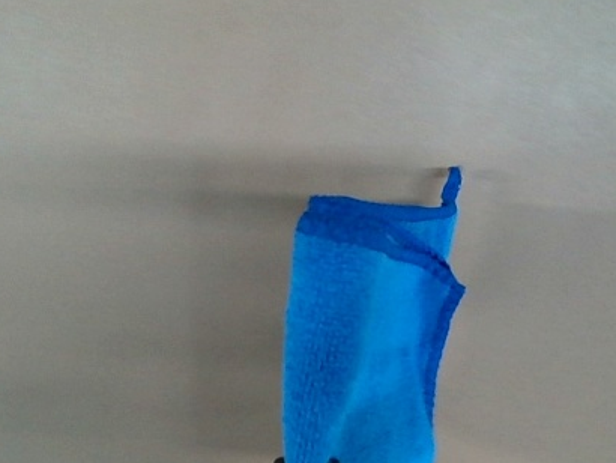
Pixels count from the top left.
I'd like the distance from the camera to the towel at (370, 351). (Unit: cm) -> 14.9
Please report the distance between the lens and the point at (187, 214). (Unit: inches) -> 13.4
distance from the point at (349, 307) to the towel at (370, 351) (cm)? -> 1.5
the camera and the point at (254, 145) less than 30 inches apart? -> Yes.
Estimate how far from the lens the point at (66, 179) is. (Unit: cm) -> 35.0
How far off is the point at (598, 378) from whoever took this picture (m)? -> 0.313
